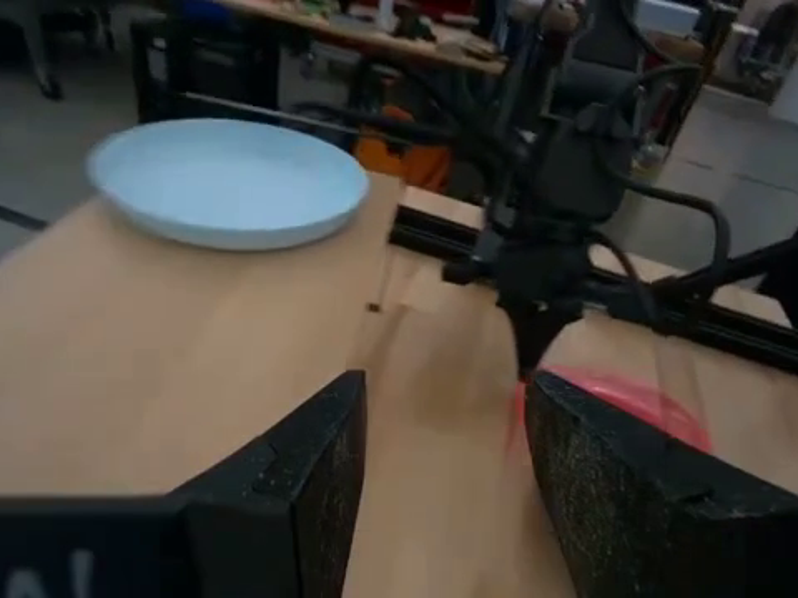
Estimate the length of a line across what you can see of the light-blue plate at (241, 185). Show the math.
Actual size ≈ 18.2 cm
Edge pixels: (95, 185), (368, 185)
Size in pixels = 368 − 95 = 273 px
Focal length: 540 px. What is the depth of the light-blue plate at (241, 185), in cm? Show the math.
Depth = focal length × actual size ÷ size in pixels = 540 × 18.2 ÷ 273 = 36.0 cm
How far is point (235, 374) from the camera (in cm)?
25.0
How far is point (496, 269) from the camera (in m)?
0.45
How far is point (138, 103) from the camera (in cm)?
300.7
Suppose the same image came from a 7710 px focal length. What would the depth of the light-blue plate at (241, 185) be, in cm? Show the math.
Depth = focal length × actual size ÷ size in pixels = 7710 × 18.2 ÷ 273 = 514.0 cm
